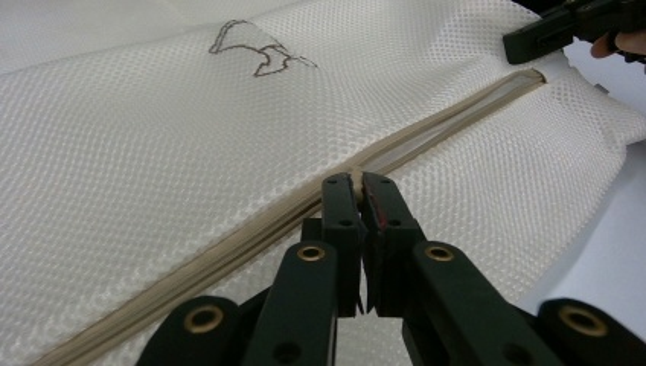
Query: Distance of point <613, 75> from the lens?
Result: Around 32.6 cm
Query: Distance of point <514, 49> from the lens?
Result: Around 23.2 cm
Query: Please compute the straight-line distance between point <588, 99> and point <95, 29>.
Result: Around 38.1 cm
